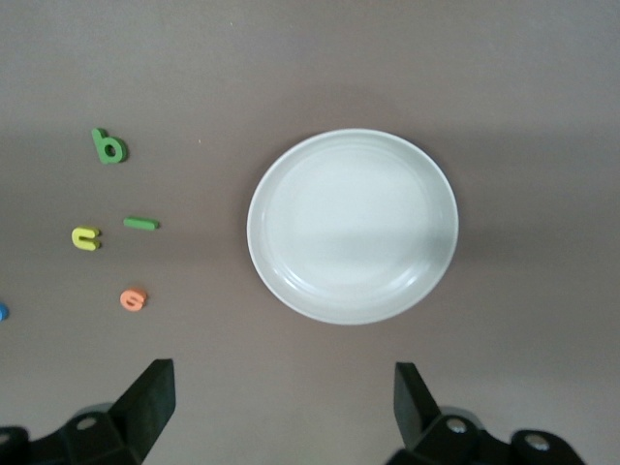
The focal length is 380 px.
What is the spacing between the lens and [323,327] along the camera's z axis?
0.425m

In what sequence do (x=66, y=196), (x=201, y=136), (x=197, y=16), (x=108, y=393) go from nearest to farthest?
(x=197, y=16)
(x=201, y=136)
(x=66, y=196)
(x=108, y=393)

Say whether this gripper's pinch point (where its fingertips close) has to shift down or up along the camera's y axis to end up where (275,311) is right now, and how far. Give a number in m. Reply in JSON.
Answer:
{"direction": "down", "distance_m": 0.027}

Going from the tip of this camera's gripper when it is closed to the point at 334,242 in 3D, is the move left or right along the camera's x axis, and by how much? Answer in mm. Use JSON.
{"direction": "right", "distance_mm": 33}

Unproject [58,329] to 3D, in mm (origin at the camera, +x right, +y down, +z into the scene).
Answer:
(-301, 114, 441)

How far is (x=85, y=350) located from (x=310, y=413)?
0.941ft

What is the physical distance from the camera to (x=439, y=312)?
411 millimetres

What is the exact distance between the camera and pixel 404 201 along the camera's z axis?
0.361 m

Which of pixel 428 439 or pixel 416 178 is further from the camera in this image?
pixel 416 178

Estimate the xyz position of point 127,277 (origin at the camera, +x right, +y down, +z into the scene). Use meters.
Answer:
(-0.203, 0.048, 0.409)

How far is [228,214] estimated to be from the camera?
0.377 meters

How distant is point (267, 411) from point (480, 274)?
30.8 cm

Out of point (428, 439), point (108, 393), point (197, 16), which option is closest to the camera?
point (428, 439)

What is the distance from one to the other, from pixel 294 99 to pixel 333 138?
5.1 cm

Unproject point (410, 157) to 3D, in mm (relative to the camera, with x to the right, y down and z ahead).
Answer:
(87, -68, 331)

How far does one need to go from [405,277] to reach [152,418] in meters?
0.299

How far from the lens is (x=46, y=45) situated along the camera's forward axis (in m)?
0.323

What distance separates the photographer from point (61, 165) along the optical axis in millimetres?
364

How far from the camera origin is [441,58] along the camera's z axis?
31.6 centimetres

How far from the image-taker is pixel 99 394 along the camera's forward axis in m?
0.477

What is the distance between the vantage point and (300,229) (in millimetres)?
376

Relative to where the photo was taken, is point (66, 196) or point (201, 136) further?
point (66, 196)

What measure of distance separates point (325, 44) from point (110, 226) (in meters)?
0.277

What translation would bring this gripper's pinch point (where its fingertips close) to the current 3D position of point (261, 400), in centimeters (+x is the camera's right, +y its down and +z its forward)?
(-5.4, 15.0, 30.6)

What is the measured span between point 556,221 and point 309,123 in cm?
26.0

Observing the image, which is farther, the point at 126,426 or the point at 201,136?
the point at 201,136

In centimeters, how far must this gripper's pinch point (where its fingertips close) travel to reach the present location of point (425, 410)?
6.8
